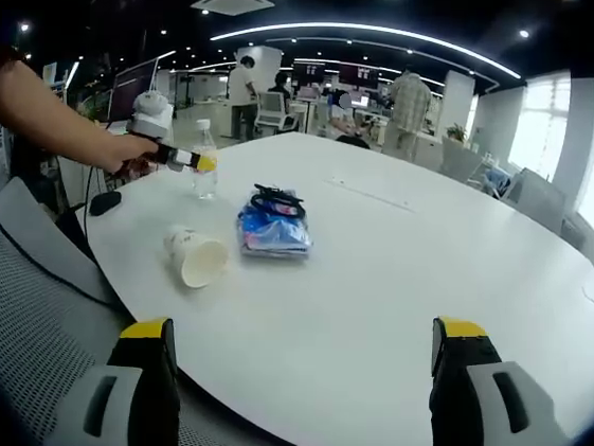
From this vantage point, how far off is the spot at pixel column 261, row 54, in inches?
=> The depth is 177.0 in.
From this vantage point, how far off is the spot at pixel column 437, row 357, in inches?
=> The depth is 2.8 in.
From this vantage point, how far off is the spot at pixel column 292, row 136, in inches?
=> The depth is 45.1 in.
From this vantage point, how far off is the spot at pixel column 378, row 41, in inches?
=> The depth is 140.6 in.
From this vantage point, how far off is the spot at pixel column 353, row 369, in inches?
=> The depth is 8.0 in.
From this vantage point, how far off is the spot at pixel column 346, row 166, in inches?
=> The depth is 30.9 in.
